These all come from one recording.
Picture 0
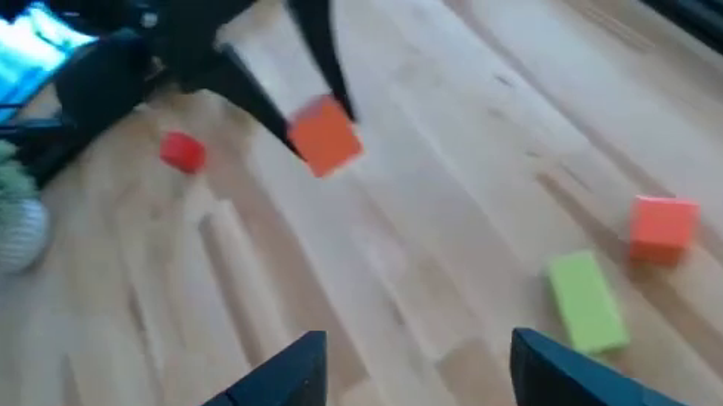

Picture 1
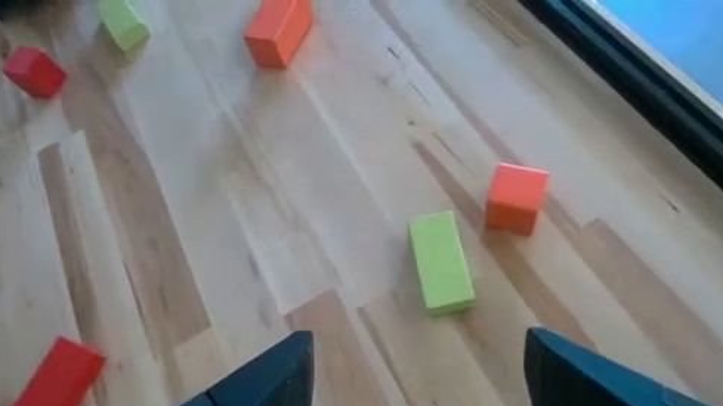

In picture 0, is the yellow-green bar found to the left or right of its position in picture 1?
right
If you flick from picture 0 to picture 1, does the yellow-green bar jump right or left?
left
